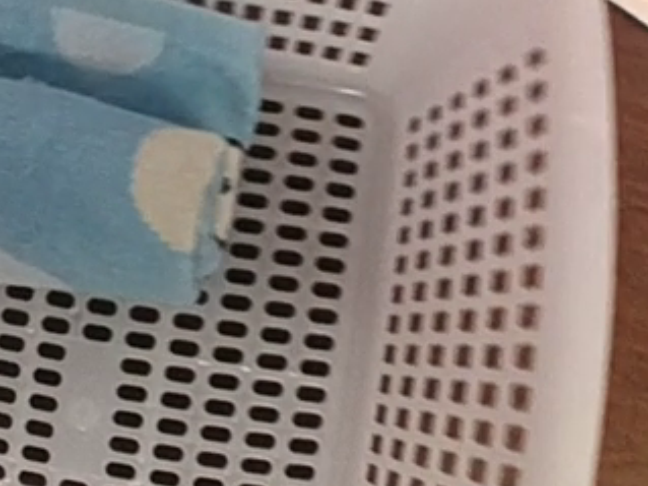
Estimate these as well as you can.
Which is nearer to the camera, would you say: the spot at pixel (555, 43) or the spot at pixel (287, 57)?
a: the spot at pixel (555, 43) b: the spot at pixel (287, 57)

a: the spot at pixel (555, 43)

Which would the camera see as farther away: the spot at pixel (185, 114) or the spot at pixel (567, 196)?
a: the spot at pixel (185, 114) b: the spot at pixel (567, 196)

a: the spot at pixel (185, 114)

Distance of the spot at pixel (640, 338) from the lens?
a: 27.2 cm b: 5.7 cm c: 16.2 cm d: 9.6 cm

a: 27.2 cm

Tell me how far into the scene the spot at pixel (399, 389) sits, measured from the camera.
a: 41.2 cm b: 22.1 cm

b: 22.1 cm

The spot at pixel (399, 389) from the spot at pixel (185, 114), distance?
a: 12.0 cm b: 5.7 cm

a: 12.0 cm

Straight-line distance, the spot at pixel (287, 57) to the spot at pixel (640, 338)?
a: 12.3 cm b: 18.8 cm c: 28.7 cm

b: 18.8 cm

